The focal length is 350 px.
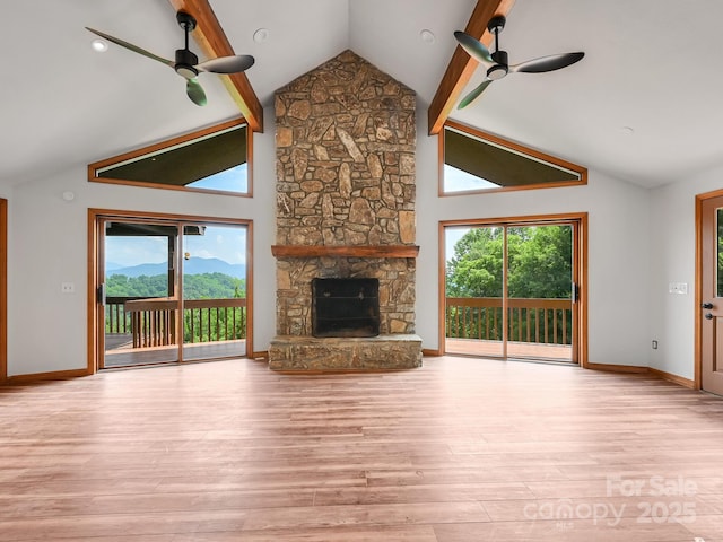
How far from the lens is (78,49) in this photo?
286 centimetres

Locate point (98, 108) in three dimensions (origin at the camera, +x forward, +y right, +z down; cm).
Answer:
(359, -273, -168)

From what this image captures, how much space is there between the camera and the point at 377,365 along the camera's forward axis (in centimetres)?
452

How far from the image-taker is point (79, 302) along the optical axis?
4383 millimetres

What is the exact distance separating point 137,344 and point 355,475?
177 inches

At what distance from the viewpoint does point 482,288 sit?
17.8 ft

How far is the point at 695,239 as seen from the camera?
3875 mm

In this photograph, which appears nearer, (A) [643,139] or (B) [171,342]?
(A) [643,139]

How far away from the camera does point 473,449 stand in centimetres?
246

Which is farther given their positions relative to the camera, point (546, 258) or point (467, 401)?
point (546, 258)

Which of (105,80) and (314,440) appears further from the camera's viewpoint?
(105,80)

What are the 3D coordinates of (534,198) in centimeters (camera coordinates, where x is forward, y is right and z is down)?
(489, 246, -103)

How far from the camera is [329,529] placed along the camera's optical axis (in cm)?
171

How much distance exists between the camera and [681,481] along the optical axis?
6.84 ft

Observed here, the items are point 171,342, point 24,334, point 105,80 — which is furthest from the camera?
point 171,342

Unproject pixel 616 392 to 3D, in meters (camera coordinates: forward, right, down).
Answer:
(3.69, 2.72, 1.30)

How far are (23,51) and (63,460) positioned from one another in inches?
119

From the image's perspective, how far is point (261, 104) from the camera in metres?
5.20

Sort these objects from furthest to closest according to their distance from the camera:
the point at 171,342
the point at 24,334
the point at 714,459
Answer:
the point at 171,342, the point at 24,334, the point at 714,459

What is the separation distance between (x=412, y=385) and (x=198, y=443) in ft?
7.31

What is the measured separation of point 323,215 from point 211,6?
2588mm

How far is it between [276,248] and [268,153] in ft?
5.10

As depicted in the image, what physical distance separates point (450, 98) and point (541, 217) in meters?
2.09
